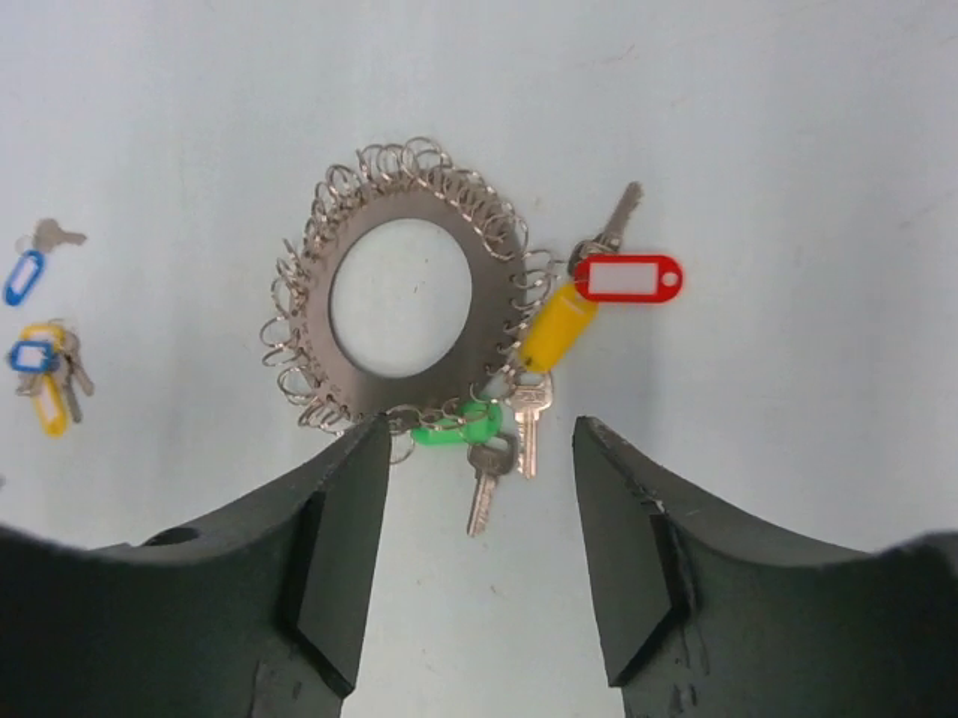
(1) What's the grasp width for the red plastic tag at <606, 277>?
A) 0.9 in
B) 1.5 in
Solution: A) 0.9 in
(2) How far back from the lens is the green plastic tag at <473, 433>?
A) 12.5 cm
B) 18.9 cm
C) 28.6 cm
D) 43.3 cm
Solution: C) 28.6 cm
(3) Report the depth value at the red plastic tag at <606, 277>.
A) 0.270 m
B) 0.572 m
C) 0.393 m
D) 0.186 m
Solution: A) 0.270 m
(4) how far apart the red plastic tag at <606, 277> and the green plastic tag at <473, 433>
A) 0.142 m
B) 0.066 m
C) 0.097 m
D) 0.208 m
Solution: C) 0.097 m
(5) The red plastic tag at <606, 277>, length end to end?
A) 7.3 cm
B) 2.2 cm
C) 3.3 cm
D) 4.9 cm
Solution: D) 4.9 cm
